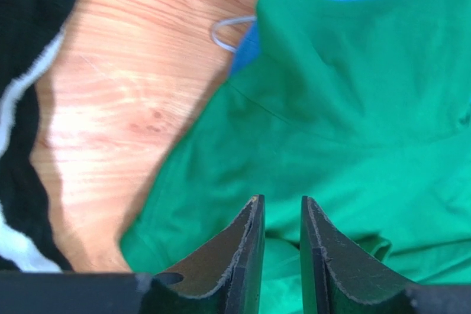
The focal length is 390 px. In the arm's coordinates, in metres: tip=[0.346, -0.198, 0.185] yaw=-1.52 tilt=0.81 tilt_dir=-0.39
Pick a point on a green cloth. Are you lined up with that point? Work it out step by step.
Green cloth: pixel (343, 123)
Going straight down, the gripper lands at: (197, 149)
Error right in the picture ≈ 0.078 m
Error up in the picture ≈ 0.025 m
Picture right, in the arm's axes = (cos(yaw), sin(yaw)) = (cos(-1.52), sin(-1.52)) = (0.051, -0.999)
Picture up, in the arm's axes = (-sin(yaw), cos(yaw)) = (0.999, 0.051)
Move = error right × picture right + error up × picture up = 0.078 × (0.051, -0.999) + 0.025 × (0.999, 0.051) = (0.029, -0.077) m
Goal = tip + move = (0.346, -0.198) + (0.029, -0.077) = (0.375, -0.275) m
Distance to move = √(0.029² + (-0.077)²) = 0.082 m
Lined up (within 0.02 m)? 0.082 ≥ 0.02, so no
